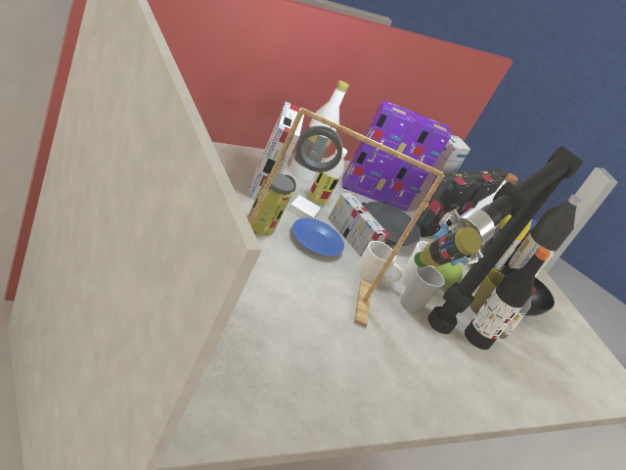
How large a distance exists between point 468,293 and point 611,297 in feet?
8.779

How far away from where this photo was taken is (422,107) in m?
2.442

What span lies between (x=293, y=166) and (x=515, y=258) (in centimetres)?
68.8

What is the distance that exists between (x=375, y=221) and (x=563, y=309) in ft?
2.178

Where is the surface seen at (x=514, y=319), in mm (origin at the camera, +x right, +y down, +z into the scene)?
(511, 214, 1846)

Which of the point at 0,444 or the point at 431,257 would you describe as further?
the point at 0,444

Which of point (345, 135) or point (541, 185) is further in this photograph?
point (345, 135)

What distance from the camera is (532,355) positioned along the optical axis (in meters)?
1.882

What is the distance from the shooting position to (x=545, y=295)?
6.729 ft

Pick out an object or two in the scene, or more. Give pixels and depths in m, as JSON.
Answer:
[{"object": "bottle", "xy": [326, 182], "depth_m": 1.962}, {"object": "jar", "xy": [272, 204], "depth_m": 1.751}]

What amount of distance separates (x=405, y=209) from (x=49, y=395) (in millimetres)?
1113

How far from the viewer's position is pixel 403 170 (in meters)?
2.117

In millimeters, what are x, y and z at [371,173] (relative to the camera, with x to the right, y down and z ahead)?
(169, -178, 2124)

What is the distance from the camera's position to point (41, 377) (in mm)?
1828

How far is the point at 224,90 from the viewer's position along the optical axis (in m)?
2.112

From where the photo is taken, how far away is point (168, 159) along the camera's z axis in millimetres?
1157

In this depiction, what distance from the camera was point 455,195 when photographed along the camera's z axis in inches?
81.02

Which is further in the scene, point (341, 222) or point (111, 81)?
point (341, 222)
